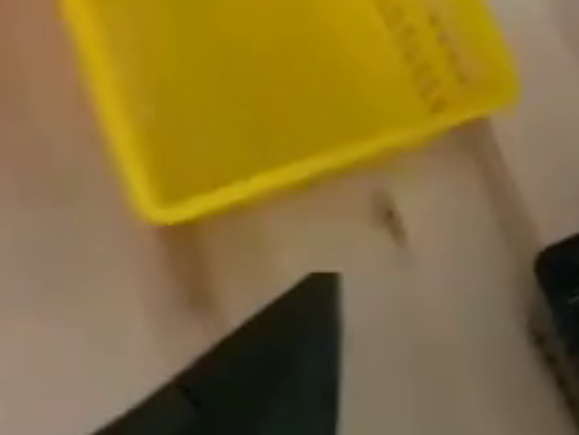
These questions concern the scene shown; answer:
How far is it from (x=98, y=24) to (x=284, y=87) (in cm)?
6.4

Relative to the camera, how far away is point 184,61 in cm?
29.3

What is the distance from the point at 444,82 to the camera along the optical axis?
0.886ft

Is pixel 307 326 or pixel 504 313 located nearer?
pixel 307 326

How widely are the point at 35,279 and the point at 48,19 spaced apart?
8.7cm

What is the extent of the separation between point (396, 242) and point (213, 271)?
0.195 feet

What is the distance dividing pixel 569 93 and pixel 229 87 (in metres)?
0.124

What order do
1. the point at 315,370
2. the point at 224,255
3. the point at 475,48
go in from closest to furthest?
the point at 315,370 → the point at 475,48 → the point at 224,255

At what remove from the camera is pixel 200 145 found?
285 millimetres

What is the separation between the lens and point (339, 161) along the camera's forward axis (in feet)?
0.751

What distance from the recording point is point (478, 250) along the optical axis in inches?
11.21

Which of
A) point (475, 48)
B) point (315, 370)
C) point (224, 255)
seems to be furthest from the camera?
point (224, 255)

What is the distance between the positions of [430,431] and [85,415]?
0.102 m

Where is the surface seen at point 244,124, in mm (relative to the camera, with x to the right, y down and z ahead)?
(-14, -31, 289)

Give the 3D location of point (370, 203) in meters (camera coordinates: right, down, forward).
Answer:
(0.027, -0.005, 0.286)

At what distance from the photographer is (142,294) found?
27.0 centimetres

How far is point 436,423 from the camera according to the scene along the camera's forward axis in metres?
0.266

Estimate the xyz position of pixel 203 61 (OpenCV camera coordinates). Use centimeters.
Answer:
(-2.8, -5.2, 29.4)

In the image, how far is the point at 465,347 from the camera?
27.4 cm

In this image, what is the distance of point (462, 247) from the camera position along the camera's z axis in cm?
28.4

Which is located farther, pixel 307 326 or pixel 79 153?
pixel 79 153

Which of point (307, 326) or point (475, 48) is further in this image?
point (475, 48)
